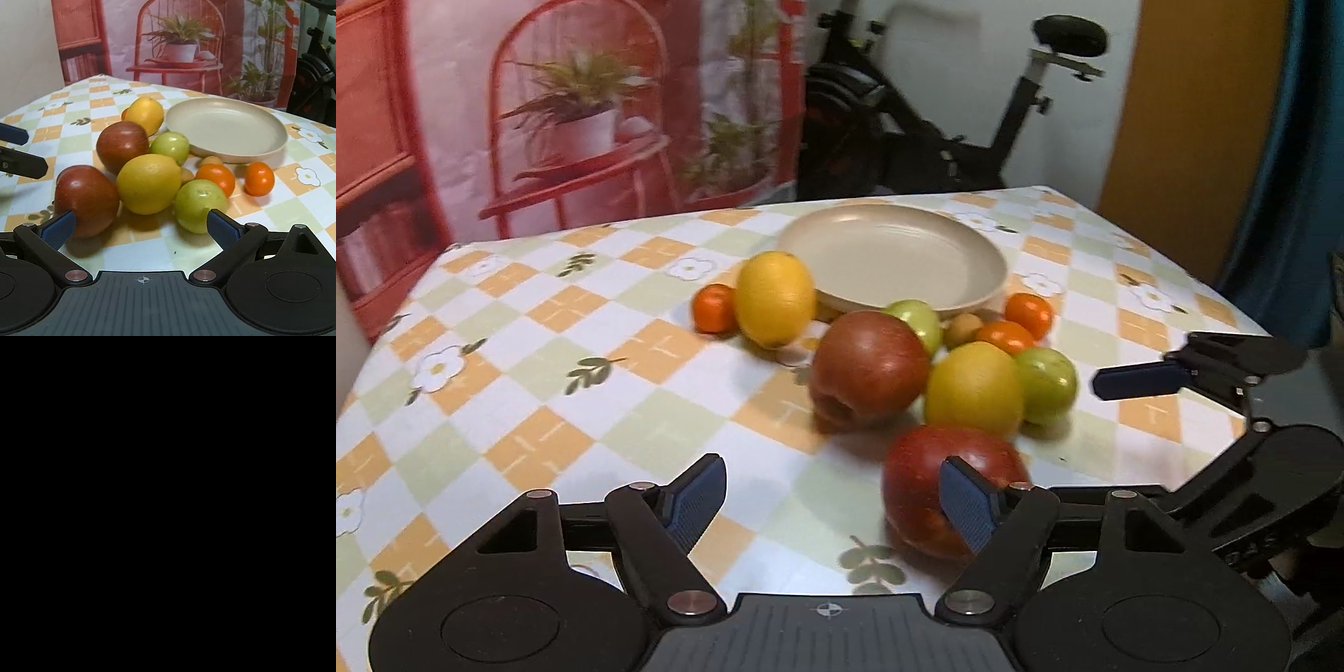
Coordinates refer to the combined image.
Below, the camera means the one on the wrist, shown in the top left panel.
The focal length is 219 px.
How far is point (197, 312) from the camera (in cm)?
4.3
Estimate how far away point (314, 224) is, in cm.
17.2
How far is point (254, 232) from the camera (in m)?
0.082
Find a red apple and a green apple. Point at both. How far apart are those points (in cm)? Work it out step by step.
Red apple: pixel (86, 198), depth ≈ 16.2 cm
Green apple: pixel (199, 199), depth ≈ 17.2 cm
Difference across the image ≈ 9.0 cm
Depth difference = 17.2 - 16.2 = 1.0 cm
Total distance = √(difference across the image² + depth difference²) = √(9.0² + 1.0²) = 9.1 cm
